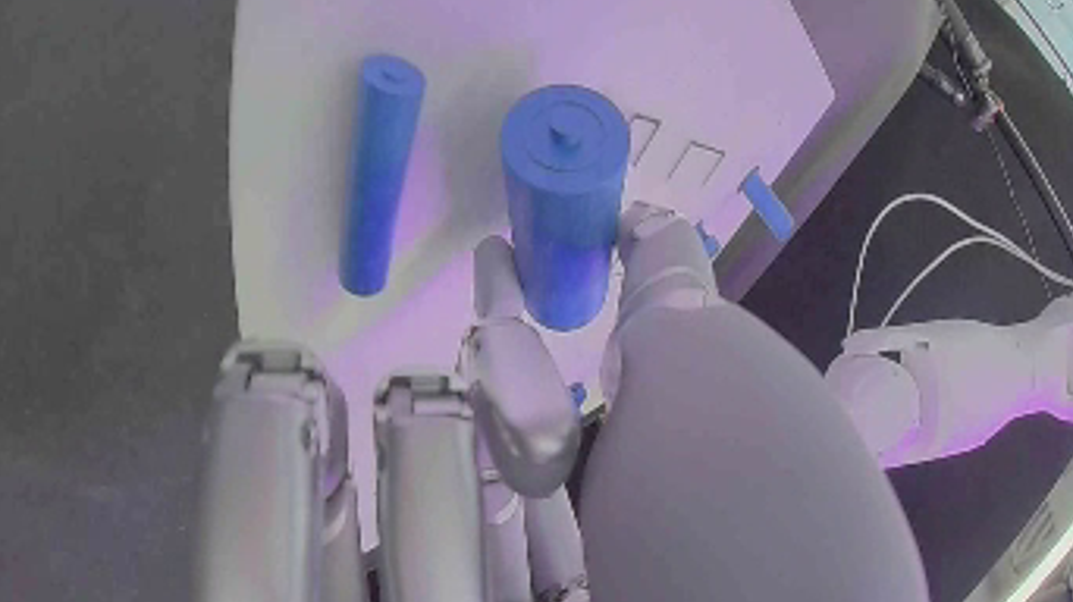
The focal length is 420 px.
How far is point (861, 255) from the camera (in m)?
0.677
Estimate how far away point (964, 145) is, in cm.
52.9
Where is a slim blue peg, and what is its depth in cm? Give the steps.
Location: (378, 170)
Opposite edges: (369, 297), (394, 57)
Size in the image = √((394 - 369)² + (297 - 57)²) = 241 px
True size ≈ 5.0 cm
Depth = focal length × true size / size in the image = 420 × 5.0 / 241 = 8.7 cm
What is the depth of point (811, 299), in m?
0.736
